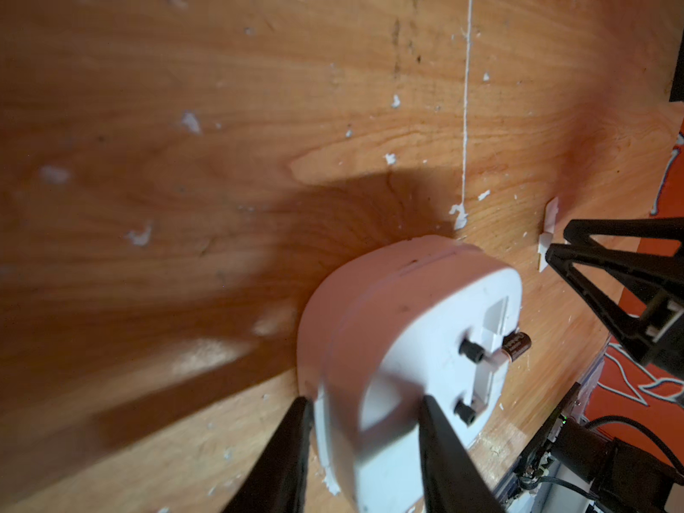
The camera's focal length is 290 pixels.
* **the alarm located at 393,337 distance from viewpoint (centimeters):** 8.1
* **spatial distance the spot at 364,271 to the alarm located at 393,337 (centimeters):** 2.7
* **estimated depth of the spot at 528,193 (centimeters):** 17.5
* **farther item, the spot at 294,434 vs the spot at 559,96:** spot at 559,96
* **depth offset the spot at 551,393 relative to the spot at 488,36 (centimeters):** 27.2
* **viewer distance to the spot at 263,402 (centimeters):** 10.7
